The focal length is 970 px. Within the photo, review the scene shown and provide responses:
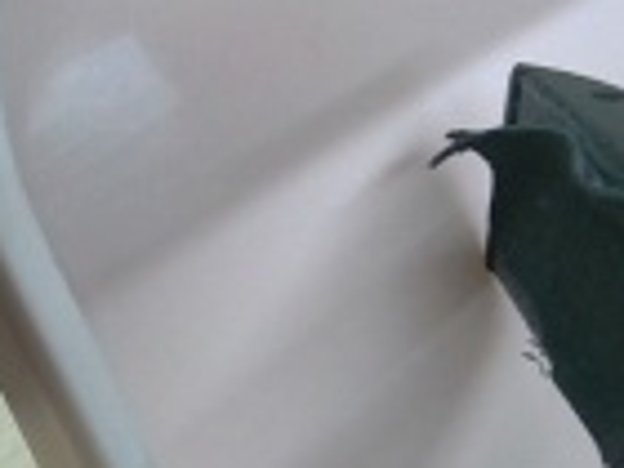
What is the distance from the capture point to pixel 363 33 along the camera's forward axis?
5.06 inches

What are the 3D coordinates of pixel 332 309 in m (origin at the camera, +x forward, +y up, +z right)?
(0.118, -0.009, 0.002)

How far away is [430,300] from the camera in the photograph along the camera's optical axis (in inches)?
5.11

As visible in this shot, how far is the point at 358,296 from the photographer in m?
0.12

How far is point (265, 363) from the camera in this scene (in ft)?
0.36

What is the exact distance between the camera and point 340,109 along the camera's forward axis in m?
0.12

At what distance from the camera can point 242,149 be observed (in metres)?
0.11

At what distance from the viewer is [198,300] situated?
0.10 meters

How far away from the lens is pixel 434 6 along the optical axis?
0.458ft

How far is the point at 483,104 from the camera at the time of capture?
0.14 meters
